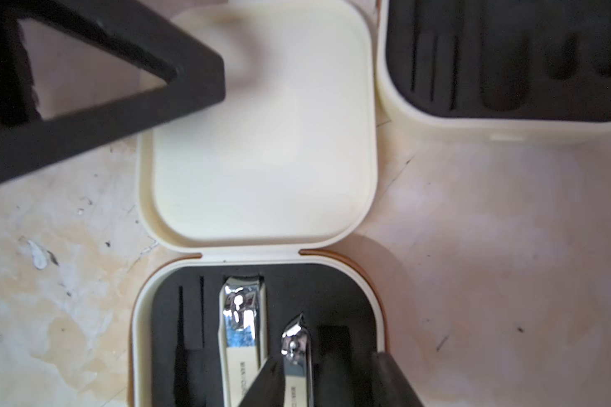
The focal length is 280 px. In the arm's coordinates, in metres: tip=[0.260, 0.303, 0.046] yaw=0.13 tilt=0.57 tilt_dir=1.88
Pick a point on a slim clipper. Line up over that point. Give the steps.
Slim clipper: at (297, 385)
Going straight down, the gripper lands at: (331, 355)
Offset right in the image ~ -0.014 m
Offset up in the image ~ -0.010 m
Image right, in the arm's axes = (cos(yaw), sin(yaw)) = (cos(0.13), sin(0.13)) = (0.992, 0.130)
Image up, in the arm's axes = (-sin(yaw), cos(yaw)) = (-0.130, 0.992)
Move = offset right * image right + offset up * image up = -0.014 * (0.992, 0.130) + (-0.010) * (-0.130, 0.992) = (-0.013, -0.012) m
Target = tip + move = (0.260, 0.303) + (-0.013, -0.012) = (0.247, 0.291) m
Length of the move = sqrt((-0.013)**2 + (-0.012)**2) = 0.018 m
Lined up before the move (within 0.02 m)? 0.018 < 0.02, so yes
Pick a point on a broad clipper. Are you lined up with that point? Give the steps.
Broad clipper: at (240, 320)
Going straight down, the gripper lands at: (331, 355)
Offset right in the image ~ -0.038 m
Offset up in the image ~ 0.014 m
Image right, in the arm's axes = (cos(yaw), sin(yaw)) = (cos(0.13), sin(0.13)) = (0.992, 0.130)
Image up, in the arm's axes = (-sin(yaw), cos(yaw)) = (-0.130, 0.992)
Move = offset right * image right + offset up * image up = -0.038 * (0.992, 0.130) + 0.014 * (-0.130, 0.992) = (-0.040, 0.009) m
Target = tip + move = (0.260, 0.303) + (-0.040, 0.009) = (0.220, 0.312) m
Length of the move = sqrt((-0.040)**2 + 0.009**2) = 0.041 m
Lined up (within 0.02 m)? 0.041 >= 0.02, so no
